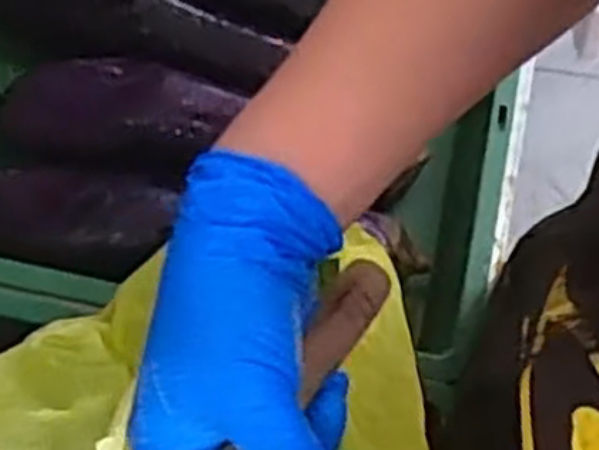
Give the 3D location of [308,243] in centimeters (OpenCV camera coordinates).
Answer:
(0.3, 0.7, 36.3)

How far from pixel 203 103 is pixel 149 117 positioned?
3.5 cm

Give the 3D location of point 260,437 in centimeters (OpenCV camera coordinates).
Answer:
(-1.3, 7.2, 34.0)

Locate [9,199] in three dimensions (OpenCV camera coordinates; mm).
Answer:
(-177, -15, 625)

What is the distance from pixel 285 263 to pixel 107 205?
29.3cm

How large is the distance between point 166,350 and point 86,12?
0.379 m

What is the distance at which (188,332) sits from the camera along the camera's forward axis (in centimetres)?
34.1

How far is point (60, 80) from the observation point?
0.657 metres

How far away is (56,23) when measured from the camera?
0.661 metres

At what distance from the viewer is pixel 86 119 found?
650 mm

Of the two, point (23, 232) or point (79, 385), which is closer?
point (79, 385)

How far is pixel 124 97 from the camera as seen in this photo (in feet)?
2.157

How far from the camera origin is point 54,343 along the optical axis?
1.710 feet

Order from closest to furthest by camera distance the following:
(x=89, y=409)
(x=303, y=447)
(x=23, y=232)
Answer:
(x=303, y=447) < (x=89, y=409) < (x=23, y=232)

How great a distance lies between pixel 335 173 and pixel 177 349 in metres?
0.085

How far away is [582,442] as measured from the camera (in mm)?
263

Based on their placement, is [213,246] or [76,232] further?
[76,232]

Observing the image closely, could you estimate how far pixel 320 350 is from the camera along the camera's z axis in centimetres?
39.7

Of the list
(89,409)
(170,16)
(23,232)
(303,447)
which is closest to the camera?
(303,447)

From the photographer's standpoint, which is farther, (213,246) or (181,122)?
(181,122)

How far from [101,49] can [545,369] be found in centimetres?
46.5

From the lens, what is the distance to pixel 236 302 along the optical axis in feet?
1.114
